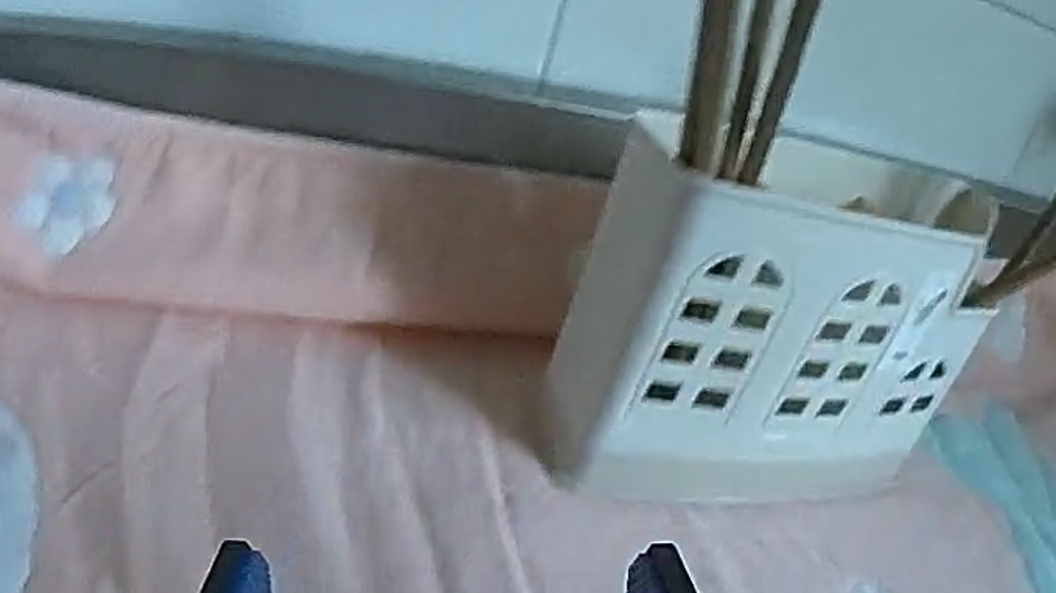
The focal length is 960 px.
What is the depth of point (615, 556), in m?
0.355
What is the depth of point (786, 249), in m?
0.327
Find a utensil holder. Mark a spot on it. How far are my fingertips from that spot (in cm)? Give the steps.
Where the fingertips would meet: pixel (446, 577), depth ≈ 13.1 cm
Utensil holder: pixel (767, 346), depth ≈ 35.3 cm
Ahead = object depth - fingertip depth = 35.3 - 13.1 = 22.2 cm
Right of the fingertips ≈ 12.2 cm
Down from the fingertips ≈ -2.8 cm
Straight-line distance = √(ahead² + right² + down²) = √(22.2² + 12.2² + (-2.8)²) = 25.5 cm
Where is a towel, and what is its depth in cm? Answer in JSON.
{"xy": [282, 442], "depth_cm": 36.2}
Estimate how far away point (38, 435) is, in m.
0.331
